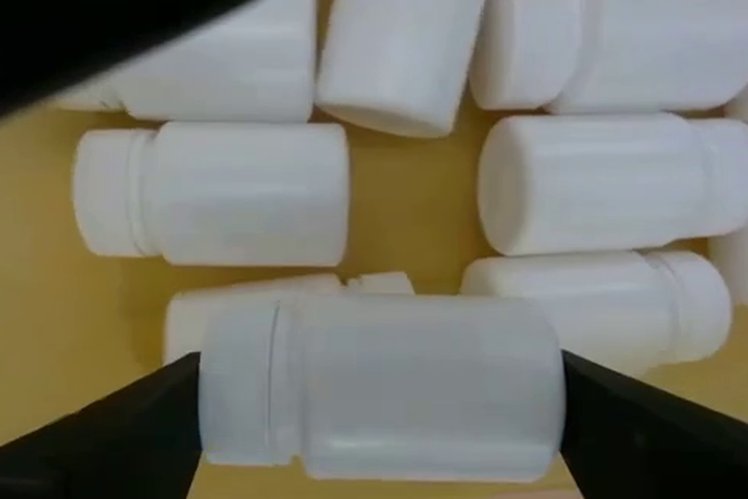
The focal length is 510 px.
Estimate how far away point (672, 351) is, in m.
0.147
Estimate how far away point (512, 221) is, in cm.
14.5
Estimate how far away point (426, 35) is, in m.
0.130
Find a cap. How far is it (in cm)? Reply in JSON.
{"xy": [531, 28], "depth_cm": 13.0}
